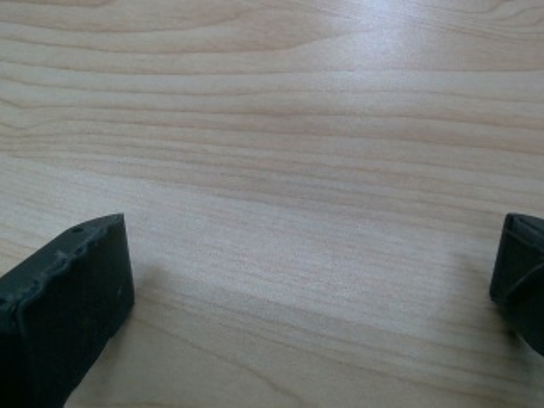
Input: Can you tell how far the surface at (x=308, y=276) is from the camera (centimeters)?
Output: It's 12.2 centimeters away.
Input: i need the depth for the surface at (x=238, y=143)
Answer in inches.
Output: 5.6 inches or so.
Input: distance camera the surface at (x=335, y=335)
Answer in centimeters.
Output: Depth: 11.4 centimeters.
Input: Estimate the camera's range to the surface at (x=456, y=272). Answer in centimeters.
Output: That's 11.9 centimeters.
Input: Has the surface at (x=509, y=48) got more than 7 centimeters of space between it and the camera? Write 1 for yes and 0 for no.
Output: 1
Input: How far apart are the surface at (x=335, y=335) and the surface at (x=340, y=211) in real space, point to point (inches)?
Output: 1.6 inches
